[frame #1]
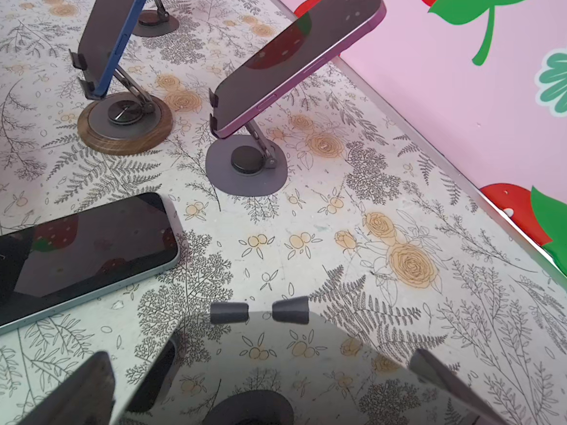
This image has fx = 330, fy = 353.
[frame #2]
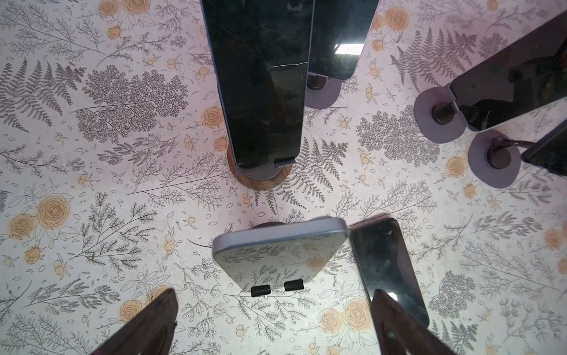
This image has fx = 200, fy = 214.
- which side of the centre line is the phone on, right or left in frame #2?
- Right.
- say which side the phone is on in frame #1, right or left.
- Left.
